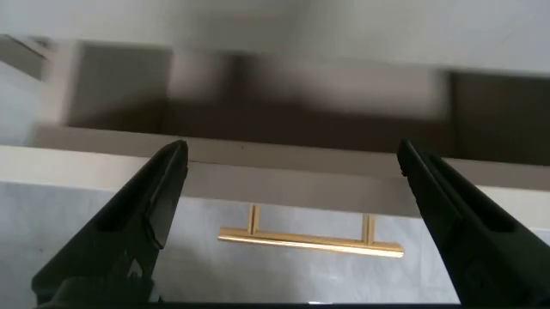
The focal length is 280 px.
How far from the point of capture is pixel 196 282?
64.1 centimetres

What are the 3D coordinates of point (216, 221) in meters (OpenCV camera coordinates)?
(-0.136, 0.156, 0.651)

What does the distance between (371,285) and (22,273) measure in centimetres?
81.6

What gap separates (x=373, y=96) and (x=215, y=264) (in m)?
0.513

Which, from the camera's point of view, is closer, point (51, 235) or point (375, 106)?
point (375, 106)

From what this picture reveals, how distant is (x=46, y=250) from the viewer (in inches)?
26.10

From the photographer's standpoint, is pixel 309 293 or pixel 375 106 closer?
pixel 375 106

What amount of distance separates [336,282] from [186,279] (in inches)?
13.50

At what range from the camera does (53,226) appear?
669 mm

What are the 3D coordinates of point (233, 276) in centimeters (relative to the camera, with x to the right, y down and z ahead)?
(-9.4, 28.1, 63.9)

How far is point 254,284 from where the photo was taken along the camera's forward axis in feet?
2.087

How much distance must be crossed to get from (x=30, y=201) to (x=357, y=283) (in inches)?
31.80

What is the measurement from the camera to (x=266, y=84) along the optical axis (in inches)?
13.37

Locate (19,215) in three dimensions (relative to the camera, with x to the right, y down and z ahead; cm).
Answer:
(-62.4, 14.9, 67.7)

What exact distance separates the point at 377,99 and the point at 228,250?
1.578 ft

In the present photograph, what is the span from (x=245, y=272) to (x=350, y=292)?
240 mm

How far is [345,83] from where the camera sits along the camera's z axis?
0.337 meters

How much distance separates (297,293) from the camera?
62.9cm

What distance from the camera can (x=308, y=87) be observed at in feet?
1.110

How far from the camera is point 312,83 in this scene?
0.338m
